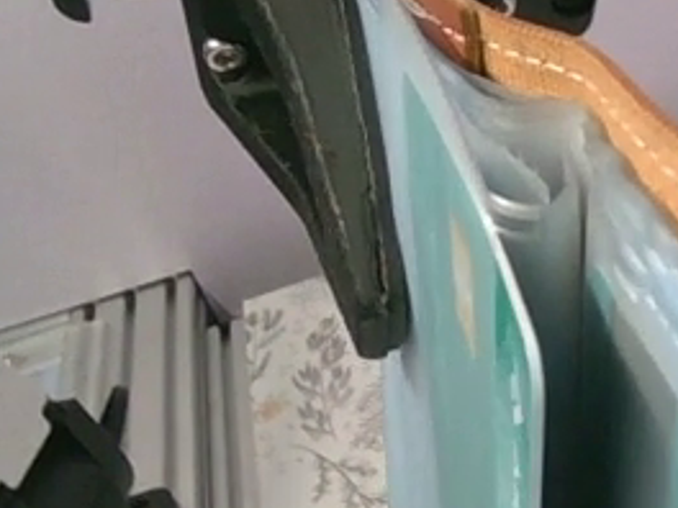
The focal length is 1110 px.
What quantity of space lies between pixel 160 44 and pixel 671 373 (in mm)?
675

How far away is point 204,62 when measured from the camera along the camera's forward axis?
0.597ft

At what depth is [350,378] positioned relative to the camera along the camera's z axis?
678mm

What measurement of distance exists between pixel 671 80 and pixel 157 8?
0.347 m

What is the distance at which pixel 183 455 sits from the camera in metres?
0.669

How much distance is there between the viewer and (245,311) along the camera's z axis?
30.12 inches

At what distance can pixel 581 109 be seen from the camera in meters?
0.084

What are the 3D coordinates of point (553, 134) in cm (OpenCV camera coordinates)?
(1.7, -0.9, 8.5)

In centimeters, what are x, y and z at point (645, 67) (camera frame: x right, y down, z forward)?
(21.5, -13.0, 75.3)

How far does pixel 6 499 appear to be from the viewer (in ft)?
1.492

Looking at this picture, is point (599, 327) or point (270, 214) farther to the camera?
point (270, 214)

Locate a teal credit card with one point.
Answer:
(463,378)

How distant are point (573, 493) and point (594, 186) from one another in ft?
0.079

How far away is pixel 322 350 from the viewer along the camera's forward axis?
0.709 metres

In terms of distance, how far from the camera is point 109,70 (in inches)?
28.50
